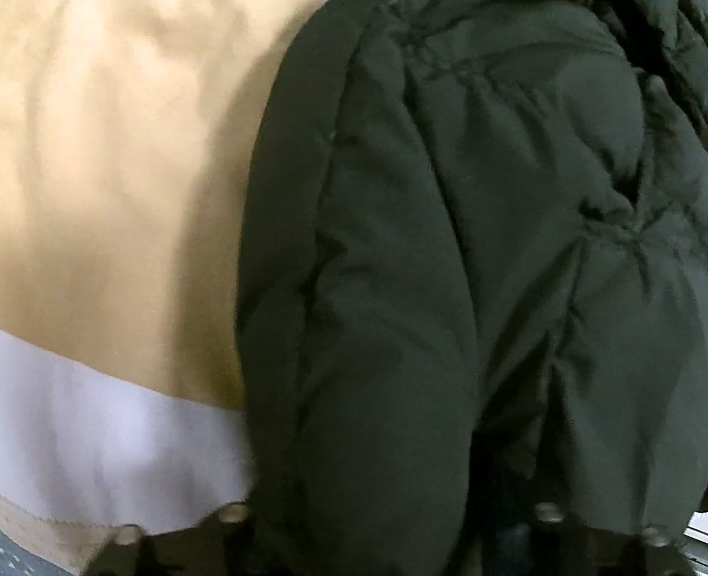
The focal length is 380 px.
the dark green puffer jacket at (490, 249) distance from viewpoint:
11.1 cm
range to point (480, 107):
12.0 cm
